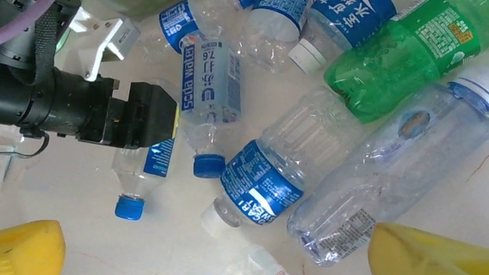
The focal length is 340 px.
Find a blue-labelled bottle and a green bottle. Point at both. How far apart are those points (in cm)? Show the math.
Blue-labelled bottle: at (432, 134), depth ≈ 23.0 cm
Green bottle: at (430, 39), depth ≈ 23.8 cm
Gap across the image ≈ 6.7 cm
Depth gap = 23.8 - 23.0 = 0.8 cm
Straight-line distance = √(gap across the image² + depth gap²) = √(6.7² + 0.8²) = 6.7 cm
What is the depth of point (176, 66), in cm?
45.3
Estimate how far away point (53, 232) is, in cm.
9.0
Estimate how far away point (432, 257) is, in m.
0.071
